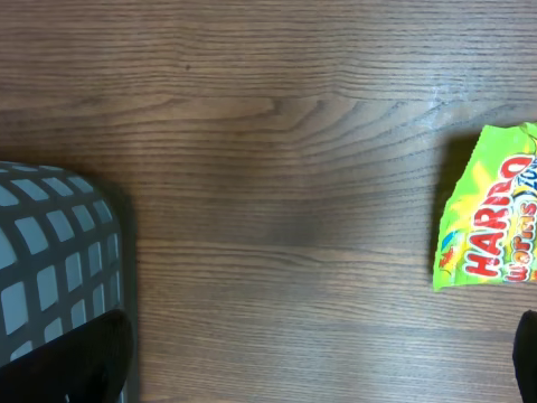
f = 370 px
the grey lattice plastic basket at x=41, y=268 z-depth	7.7 inches
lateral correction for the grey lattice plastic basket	Left by 5.9 inches
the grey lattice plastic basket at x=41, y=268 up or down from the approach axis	Down
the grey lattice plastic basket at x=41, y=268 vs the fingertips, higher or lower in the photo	Higher
